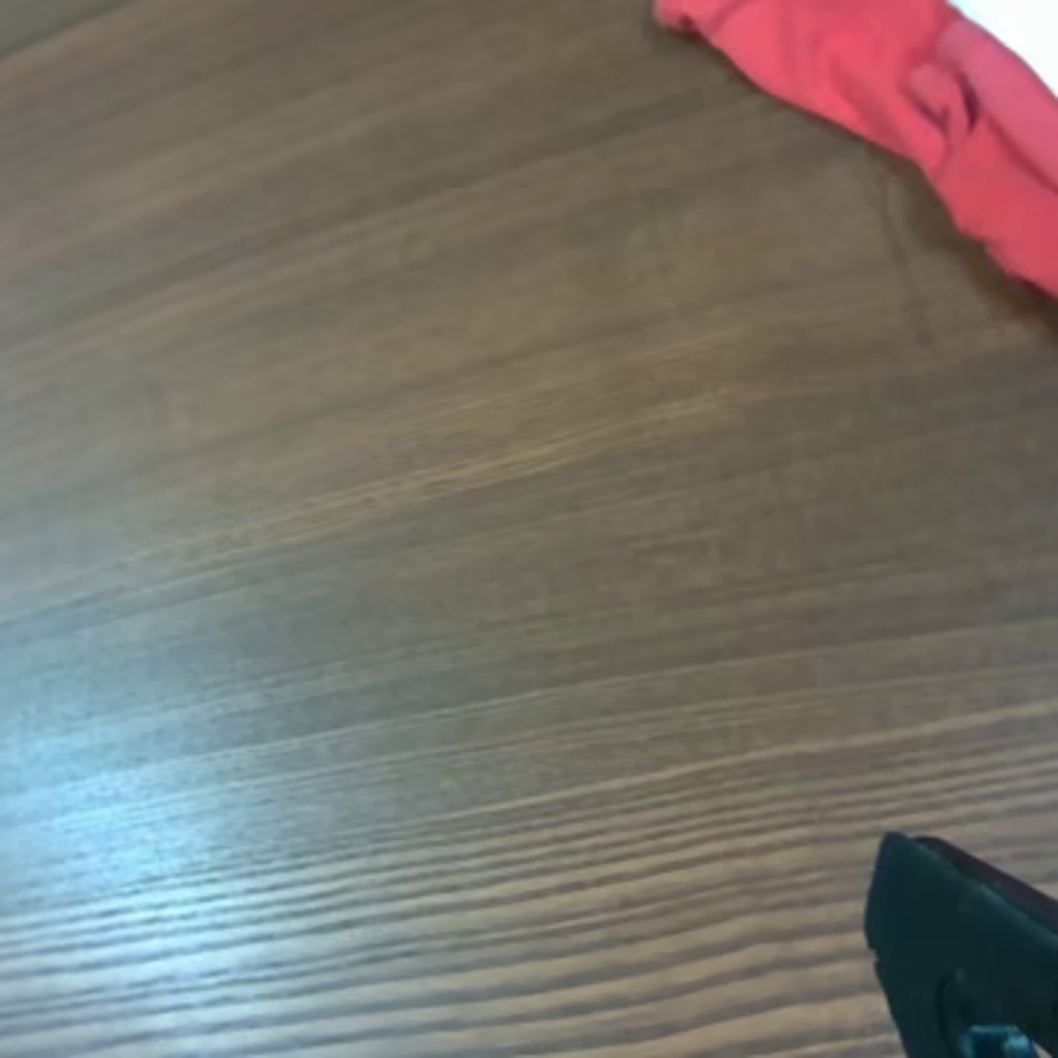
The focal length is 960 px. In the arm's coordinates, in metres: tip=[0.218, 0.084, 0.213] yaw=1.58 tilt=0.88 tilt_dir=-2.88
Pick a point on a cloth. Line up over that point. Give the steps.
Cloth: pixel (889, 63)
Spot straight below the gripper: (649, 923)
Error right in the picture: about 0.120 m
Error up in the picture: about 0.307 m
Picture right, in the arm's axes = (cos(yaw), sin(yaw)) = (cos(1.58), sin(1.58)) = (-0.009, 1.000)
Picture up, in the arm's axes = (-sin(yaw), cos(yaw)) = (-1.000, -0.009)
Move = error right * picture right + error up * picture up = 0.120 * (-0.009, 1.000) + 0.307 * (-1.000, -0.009) = (-0.308, 0.117) m
Goal = tip + move = (0.218, 0.084) + (-0.308, 0.117) = (-0.090, 0.201) m
Distance to move = sqrt((-0.308)^2 + 0.117^2) = 0.329 m
Lined up before moving (within 0.02 m)? 0.329 >= 0.02, so no
